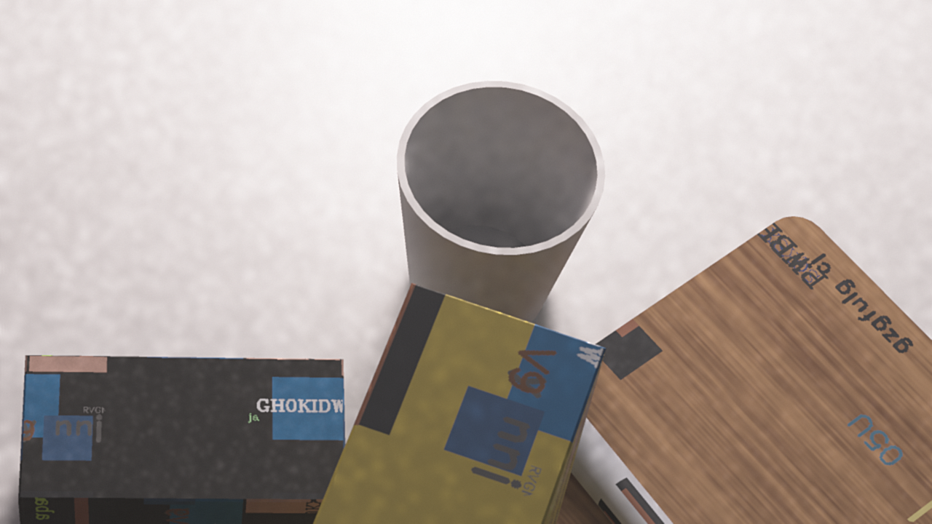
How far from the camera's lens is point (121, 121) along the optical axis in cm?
113.8

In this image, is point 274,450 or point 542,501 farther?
point 274,450

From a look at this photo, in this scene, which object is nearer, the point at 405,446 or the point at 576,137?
the point at 405,446

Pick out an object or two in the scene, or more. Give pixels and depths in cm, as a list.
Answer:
- box (178, 439): 97.2 cm

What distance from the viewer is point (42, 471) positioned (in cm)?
96.0

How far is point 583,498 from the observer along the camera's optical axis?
106.3 centimetres

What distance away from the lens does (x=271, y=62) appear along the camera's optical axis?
1.162 metres

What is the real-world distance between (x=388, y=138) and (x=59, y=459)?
0.248 metres

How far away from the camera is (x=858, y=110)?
1.180 m

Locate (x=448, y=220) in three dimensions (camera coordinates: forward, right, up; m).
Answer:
(1.115, -0.007, 0.017)

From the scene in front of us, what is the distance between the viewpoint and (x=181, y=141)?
1.136 meters

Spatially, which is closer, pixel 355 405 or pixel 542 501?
pixel 542 501

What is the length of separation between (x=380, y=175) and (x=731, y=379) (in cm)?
17.1

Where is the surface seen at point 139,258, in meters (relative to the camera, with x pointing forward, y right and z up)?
(1.103, -0.133, 0.001)

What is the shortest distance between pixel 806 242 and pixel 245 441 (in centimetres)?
28.5

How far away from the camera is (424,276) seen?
106.9 centimetres

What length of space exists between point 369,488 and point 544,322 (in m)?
0.372

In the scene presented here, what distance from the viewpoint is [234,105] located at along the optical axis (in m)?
1.148
